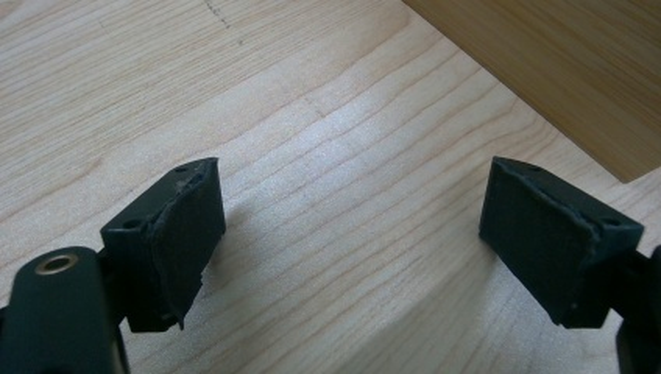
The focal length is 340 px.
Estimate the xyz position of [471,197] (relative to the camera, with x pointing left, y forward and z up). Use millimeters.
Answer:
(-44, 105, -3)

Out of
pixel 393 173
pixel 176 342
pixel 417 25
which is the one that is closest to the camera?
pixel 176 342

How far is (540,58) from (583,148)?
1.31 inches

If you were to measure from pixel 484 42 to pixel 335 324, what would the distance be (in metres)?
0.107

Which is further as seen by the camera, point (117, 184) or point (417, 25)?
point (417, 25)

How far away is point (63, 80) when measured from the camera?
0.123 meters

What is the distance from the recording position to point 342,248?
0.098 m

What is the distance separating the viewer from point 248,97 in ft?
0.394

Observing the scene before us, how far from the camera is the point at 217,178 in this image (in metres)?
0.088

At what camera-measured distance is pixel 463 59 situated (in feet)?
0.421

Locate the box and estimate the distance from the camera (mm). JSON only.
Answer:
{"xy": [562, 70], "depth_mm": 103}

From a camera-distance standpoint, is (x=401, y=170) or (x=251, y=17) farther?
(x=251, y=17)

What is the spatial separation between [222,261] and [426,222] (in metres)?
0.061

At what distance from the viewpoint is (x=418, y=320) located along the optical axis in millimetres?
90

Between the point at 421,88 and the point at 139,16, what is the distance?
117 mm

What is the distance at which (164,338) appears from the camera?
0.088 m

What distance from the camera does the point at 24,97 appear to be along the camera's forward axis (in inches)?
4.69

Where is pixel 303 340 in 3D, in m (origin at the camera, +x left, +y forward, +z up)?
(0.007, 0.088, -0.040)
